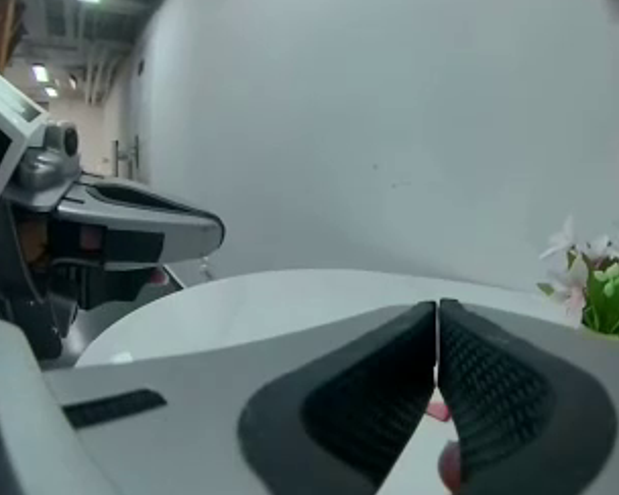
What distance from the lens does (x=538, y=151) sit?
36.8cm

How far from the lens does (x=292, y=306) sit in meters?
0.57

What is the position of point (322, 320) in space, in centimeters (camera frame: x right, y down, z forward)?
(1.8, 11.4, 51.4)

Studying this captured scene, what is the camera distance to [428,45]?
465 mm

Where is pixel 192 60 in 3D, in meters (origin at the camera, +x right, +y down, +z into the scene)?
(-0.672, -0.890, 1.479)

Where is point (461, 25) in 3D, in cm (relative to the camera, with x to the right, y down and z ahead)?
(24.2, -38.6, 39.9)

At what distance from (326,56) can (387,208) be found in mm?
418

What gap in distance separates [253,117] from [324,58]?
1.316 feet

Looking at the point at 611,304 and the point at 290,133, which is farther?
the point at 290,133

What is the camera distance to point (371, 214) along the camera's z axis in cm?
70.1

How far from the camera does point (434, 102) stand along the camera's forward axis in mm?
492

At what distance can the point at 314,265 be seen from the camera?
93.4 centimetres

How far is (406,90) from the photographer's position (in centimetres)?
53.4

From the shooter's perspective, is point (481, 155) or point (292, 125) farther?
point (292, 125)

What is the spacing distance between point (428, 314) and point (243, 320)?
0.47 meters

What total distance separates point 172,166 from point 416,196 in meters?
1.80

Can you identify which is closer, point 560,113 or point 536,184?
point 560,113

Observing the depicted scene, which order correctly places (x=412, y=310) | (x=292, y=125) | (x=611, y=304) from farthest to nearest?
1. (x=292, y=125)
2. (x=611, y=304)
3. (x=412, y=310)

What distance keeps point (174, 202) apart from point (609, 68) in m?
0.54

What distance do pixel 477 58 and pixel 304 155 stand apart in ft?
1.77

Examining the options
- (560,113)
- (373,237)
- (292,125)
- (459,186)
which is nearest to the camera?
(560,113)

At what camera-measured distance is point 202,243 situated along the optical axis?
21.6cm

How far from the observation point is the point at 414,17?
0.47 m
